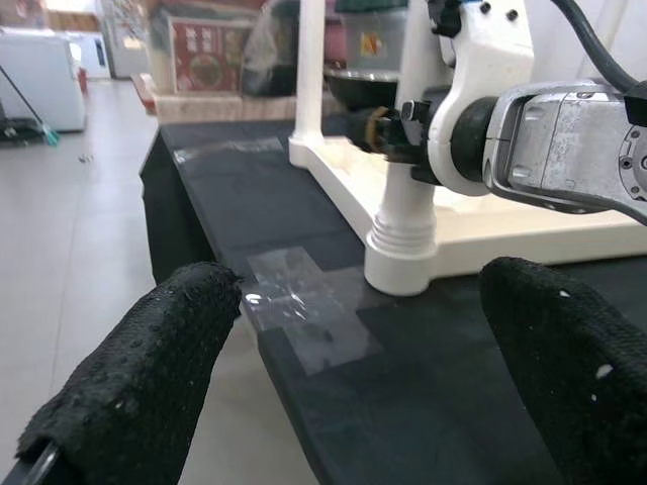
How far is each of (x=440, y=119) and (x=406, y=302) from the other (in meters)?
0.14

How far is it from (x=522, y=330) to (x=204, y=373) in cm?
6.4

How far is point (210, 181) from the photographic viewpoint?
52.4cm

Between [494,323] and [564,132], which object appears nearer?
[494,323]

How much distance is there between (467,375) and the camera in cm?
24.9

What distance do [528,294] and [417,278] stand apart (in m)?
0.23

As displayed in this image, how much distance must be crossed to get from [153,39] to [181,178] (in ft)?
2.39

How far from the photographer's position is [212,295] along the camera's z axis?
0.08 meters

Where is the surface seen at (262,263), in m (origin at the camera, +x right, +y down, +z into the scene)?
(-0.055, 0.018, 0.356)

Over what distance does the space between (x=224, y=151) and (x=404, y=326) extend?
456 millimetres

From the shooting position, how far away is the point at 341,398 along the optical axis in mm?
229

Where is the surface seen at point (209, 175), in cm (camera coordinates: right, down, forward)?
(-15.3, -8.8, 54.2)

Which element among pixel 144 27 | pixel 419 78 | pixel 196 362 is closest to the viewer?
pixel 196 362

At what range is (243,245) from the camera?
38.2cm

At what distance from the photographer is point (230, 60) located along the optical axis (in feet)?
3.75

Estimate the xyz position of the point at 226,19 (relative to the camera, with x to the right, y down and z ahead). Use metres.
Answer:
(-0.266, -0.592, 1.099)

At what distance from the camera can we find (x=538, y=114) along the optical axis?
18.6cm

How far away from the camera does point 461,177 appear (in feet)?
0.79

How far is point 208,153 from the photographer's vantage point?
0.63m

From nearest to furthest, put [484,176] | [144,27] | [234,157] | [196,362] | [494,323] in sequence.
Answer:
[196,362] → [494,323] → [484,176] → [234,157] → [144,27]

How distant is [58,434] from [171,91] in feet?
4.05

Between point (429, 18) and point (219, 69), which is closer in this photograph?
point (429, 18)

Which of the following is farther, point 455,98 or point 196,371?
point 455,98
